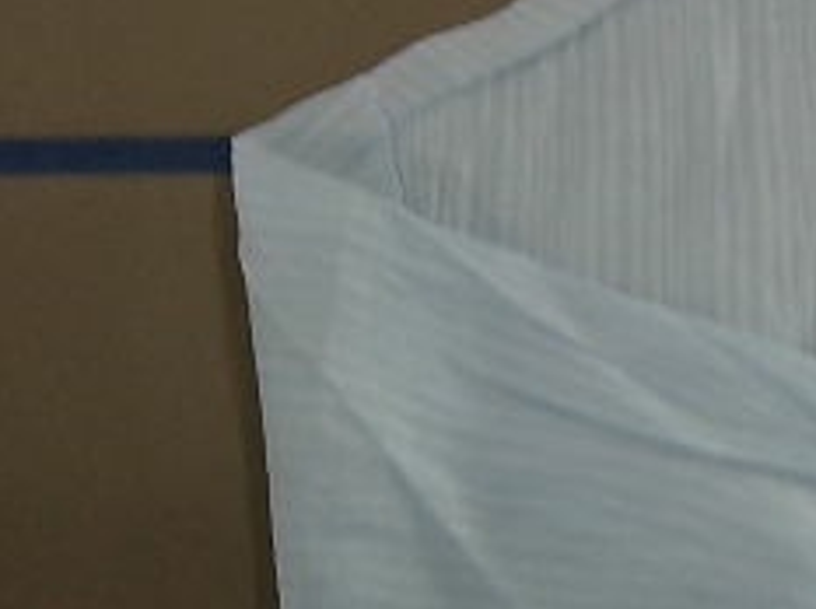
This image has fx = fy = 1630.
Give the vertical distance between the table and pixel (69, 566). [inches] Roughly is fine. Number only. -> 0
